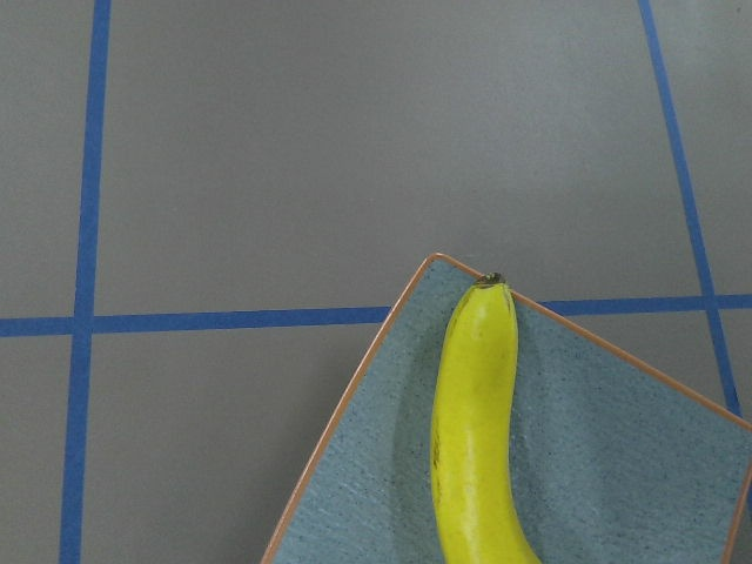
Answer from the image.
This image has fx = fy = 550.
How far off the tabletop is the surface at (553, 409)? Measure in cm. Roughly 4.5 centimeters
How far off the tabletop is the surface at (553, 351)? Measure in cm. Roughly 5.3 centimeters
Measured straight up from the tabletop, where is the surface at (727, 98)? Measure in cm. Roughly 0.0 centimeters
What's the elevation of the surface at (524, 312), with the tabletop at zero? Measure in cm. Roughly 5.6 centimeters
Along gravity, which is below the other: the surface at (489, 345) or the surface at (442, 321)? The surface at (442, 321)
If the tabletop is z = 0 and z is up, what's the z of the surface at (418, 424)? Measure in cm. Roughly 4.8 centimeters
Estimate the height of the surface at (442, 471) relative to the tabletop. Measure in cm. Roughly 6.4 centimeters
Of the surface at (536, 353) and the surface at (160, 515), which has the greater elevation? The surface at (536, 353)
